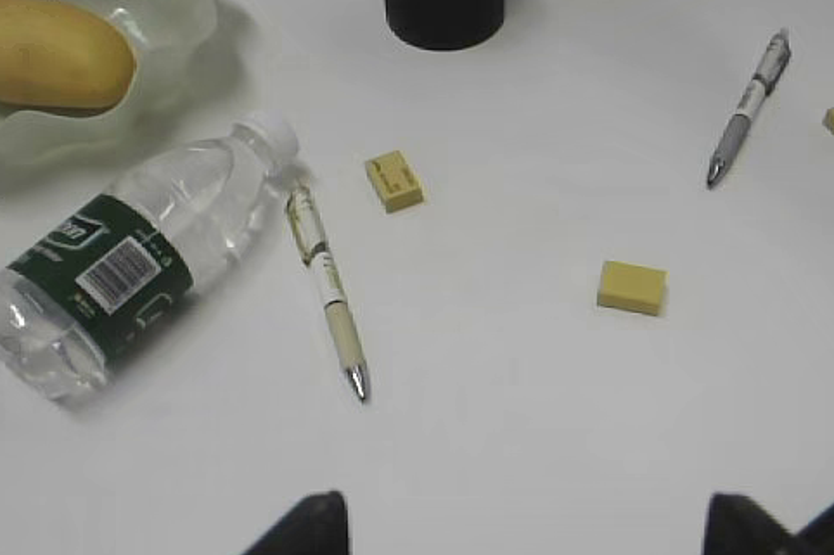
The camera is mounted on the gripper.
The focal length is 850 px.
Operator: How long is the bottle, measured along its longest visible side in centimetres?
Robot: ~17.5 cm
Operator: How far apart are the mango near <25, 51> and the bottle near <63, 313> in real space, point to point in centimetres?
Robot: ~19.2 cm
